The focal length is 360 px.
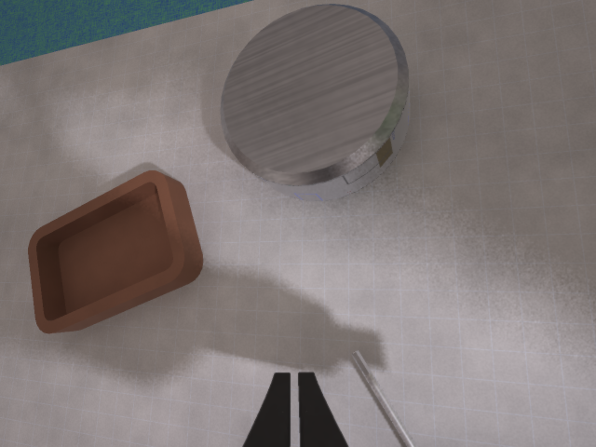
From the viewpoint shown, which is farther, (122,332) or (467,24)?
(122,332)

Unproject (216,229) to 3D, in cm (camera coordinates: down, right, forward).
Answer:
(0.3, -4.4, 19.2)

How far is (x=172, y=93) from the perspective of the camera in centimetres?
22.0

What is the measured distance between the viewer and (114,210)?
20.8 centimetres

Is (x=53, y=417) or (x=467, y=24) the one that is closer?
(x=467, y=24)

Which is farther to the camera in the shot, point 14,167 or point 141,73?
point 14,167

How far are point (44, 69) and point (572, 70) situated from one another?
1.080 ft

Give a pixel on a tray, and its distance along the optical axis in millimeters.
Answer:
(114, 253), 207 millimeters

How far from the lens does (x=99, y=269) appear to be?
0.683 feet

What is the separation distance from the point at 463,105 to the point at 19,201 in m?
0.284

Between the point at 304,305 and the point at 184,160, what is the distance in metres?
0.110

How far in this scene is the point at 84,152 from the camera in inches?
9.23

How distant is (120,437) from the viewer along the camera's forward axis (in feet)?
0.612

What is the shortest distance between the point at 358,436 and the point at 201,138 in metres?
0.171

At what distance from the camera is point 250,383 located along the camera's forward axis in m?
0.170

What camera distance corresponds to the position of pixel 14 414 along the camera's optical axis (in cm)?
21.2

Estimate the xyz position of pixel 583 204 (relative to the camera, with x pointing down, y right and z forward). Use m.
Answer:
(-0.008, 0.113, 0.141)

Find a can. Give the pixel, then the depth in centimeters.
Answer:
(318,101), 14.7 centimeters

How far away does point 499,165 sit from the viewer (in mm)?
153
